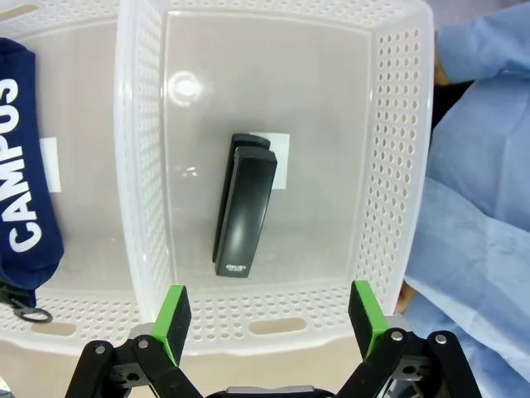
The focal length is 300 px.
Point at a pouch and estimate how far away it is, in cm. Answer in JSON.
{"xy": [26, 191], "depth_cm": 20.2}
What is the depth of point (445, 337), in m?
0.085
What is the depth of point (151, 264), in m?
0.207
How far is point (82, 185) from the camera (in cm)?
23.3
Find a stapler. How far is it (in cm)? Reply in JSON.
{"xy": [244, 208], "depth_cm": 21.8}
